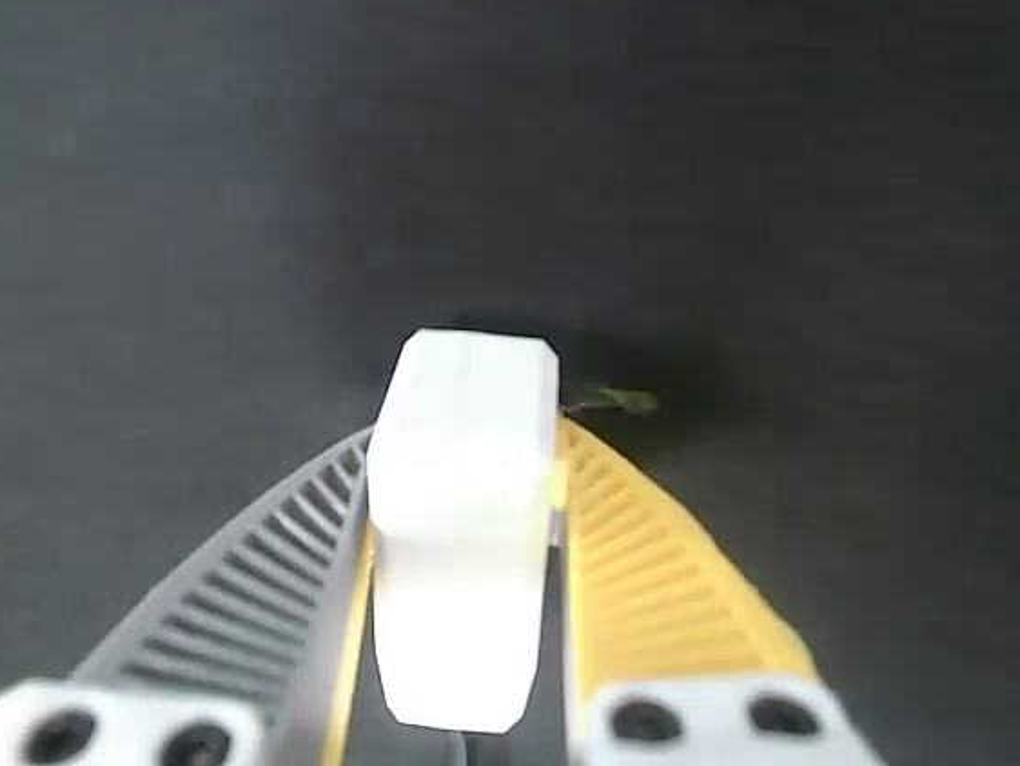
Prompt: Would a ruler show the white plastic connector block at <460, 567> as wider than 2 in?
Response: no

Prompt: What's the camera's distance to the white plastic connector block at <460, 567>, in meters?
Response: roughly 0.105 m

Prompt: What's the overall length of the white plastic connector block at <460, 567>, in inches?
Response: roughly 2.3 in

